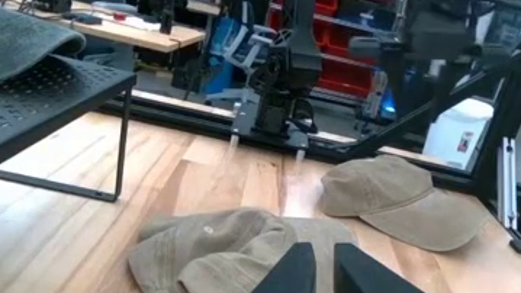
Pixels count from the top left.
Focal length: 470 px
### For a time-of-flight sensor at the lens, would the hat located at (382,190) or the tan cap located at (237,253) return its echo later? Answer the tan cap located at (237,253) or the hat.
the hat

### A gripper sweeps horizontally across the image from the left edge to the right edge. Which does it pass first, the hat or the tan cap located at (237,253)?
the tan cap

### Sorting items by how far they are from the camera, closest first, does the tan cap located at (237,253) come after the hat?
no

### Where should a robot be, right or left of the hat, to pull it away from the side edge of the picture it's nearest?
left

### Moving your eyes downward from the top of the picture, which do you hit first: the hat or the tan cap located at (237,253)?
the hat

